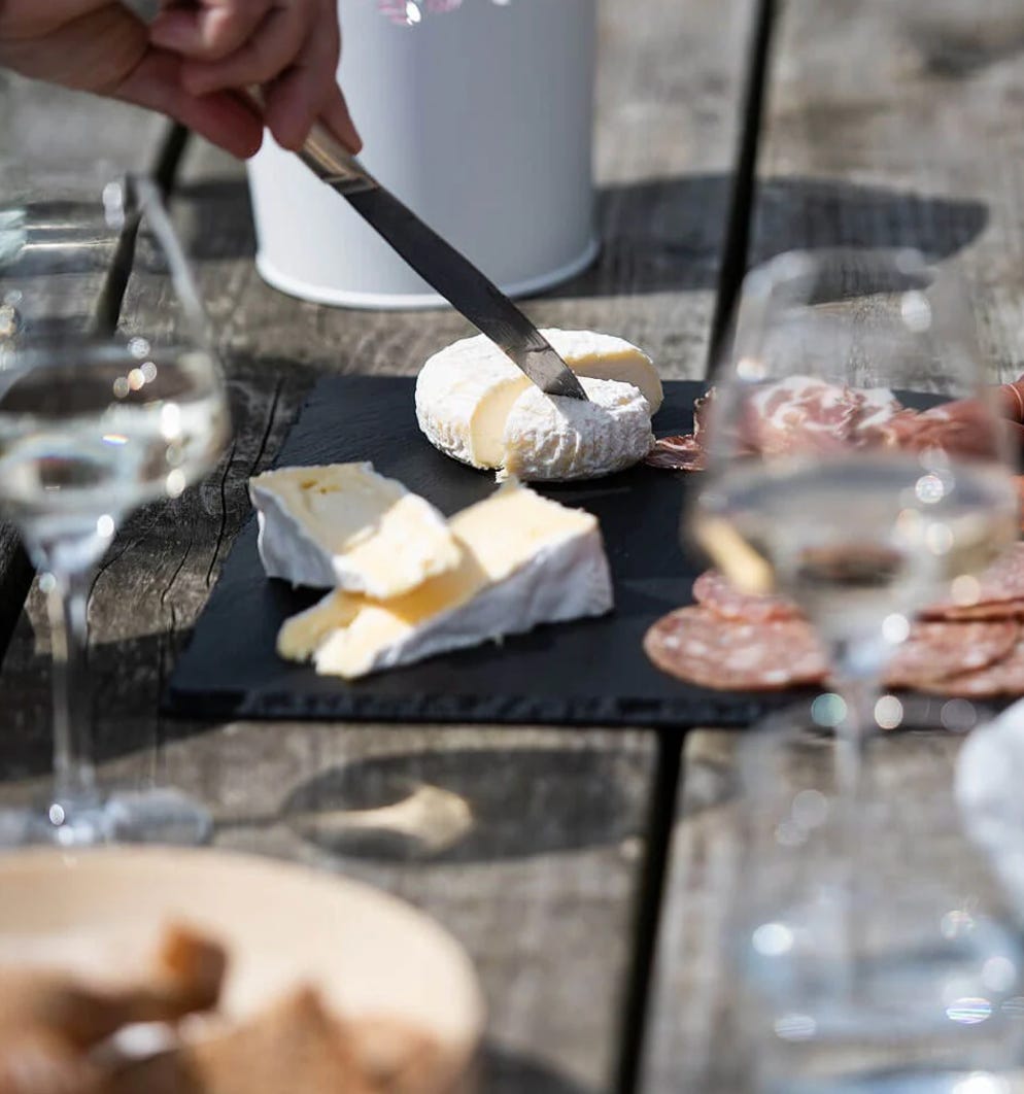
Hey, how wide's the cheese slice on slate at (469, 597) in cm? Format: JSON
Answer:
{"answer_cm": 3.8}
Of the round camembert cheese and the sliced cured meat at (736, 650), name the bigger one. Format: JSON
Answer:
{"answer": "round camembert cheese"}
Work out how long the cheese slice on slate at (469, 597) is. Report lengths in cm. Format: JSON
Answer:
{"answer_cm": 10.3}
From this vantage point, how far off is the round camembert cheese in cm? Format: JSON
Answer:
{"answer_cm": 107.6}
